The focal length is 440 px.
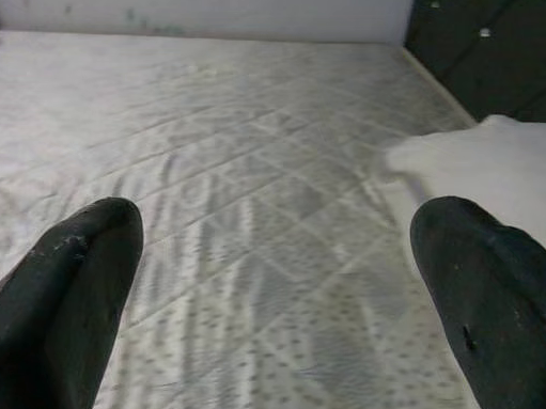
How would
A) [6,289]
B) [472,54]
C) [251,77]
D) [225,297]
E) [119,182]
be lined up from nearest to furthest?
[6,289], [225,297], [119,182], [472,54], [251,77]

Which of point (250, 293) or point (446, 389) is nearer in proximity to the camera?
point (446, 389)

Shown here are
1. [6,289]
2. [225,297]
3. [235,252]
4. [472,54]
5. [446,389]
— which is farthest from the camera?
[472,54]

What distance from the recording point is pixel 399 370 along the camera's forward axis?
0.47 metres

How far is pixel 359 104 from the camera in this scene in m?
0.97

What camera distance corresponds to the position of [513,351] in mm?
69

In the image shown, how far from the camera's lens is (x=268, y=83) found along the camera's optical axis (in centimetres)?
102.7

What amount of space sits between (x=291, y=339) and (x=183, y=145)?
432 mm

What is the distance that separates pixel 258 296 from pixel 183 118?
1.553 ft

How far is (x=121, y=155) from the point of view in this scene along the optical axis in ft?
2.43

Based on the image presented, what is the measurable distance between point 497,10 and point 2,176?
96.0 centimetres

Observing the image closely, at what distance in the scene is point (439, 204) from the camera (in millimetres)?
96

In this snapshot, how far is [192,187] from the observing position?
0.68 m

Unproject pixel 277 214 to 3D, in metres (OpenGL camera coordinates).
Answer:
(0.006, -0.014, -0.647)

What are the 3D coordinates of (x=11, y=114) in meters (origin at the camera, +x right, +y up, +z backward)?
(-0.519, 0.178, -0.829)

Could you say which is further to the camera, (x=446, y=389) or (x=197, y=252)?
(x=197, y=252)

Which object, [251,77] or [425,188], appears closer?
[425,188]

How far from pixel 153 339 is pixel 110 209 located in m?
0.41

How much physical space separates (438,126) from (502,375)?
2.980ft

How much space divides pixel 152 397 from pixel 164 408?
16mm

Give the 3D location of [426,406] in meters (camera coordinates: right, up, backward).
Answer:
(0.152, -0.200, -0.442)

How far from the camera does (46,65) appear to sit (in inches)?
40.42

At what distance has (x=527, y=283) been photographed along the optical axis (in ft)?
0.22
